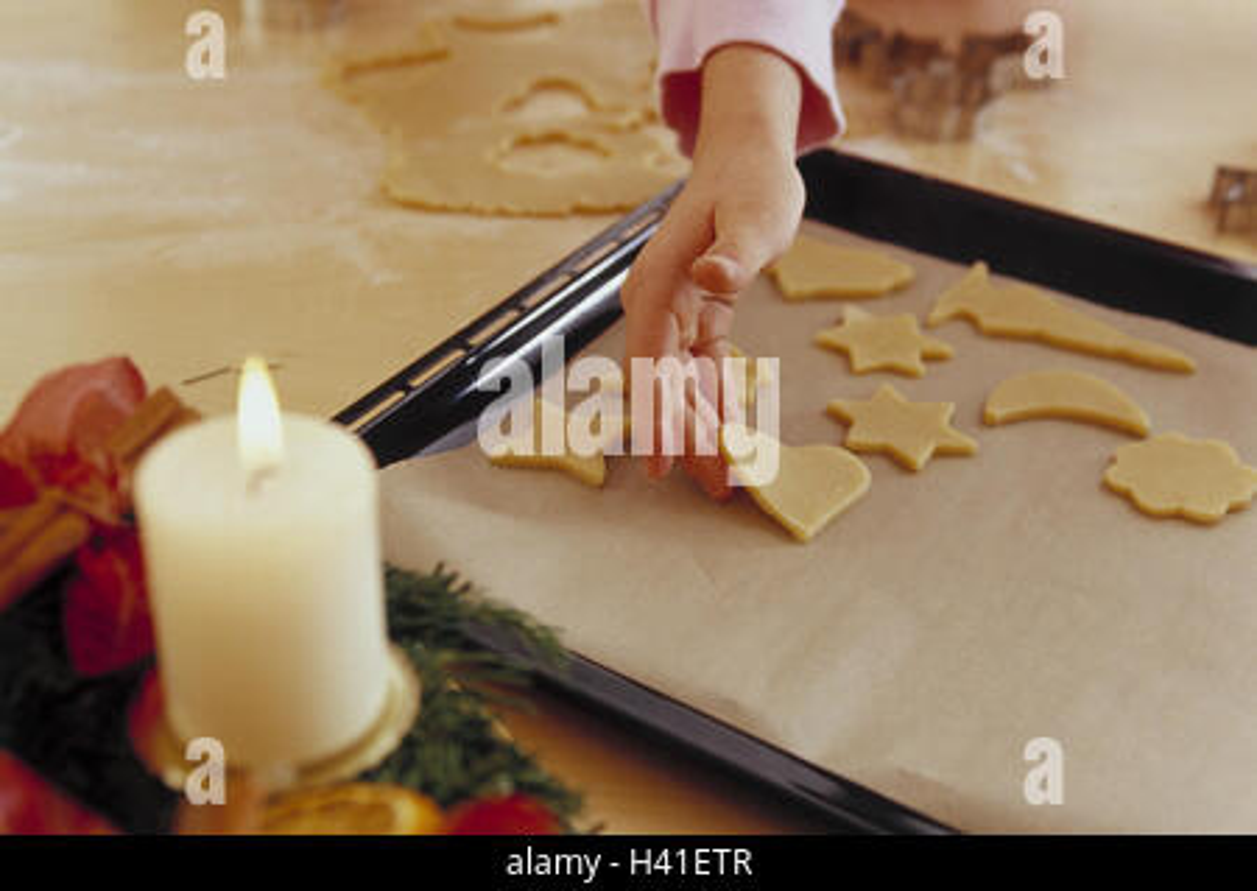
**What is the direct line distance between the star-shaped cookie dough seen at 900,428 and the white candle seen at 266,582 (inches)?**
14.7 inches

**How far is the white candle seen at 266,582 from me, looking through this camera (inches)?**
18.6 inches

**Answer this for the image: the dried orange slice seen at 353,811 closer to the camera than the bell-shaped cookie dough seen at 794,479? Yes or no?**
yes

**What's the distance from my viewpoint to the star-shaped cookie dough seen at 900,428 (inches)?**
31.2 inches

**closest to cam between the point at 1244,473 and the point at 336,269?**
the point at 1244,473

**Depth estimate for the point at 1230,283, please. In inches, please.**
33.7 inches

**The point at 378,286 — depth (inches)?**
34.8 inches

**How far would I have to move to get from the bell-shaped cookie dough seen at 794,479 to the dried orange slice seen at 353,811 in a straight line (inches)?**
10.7 inches

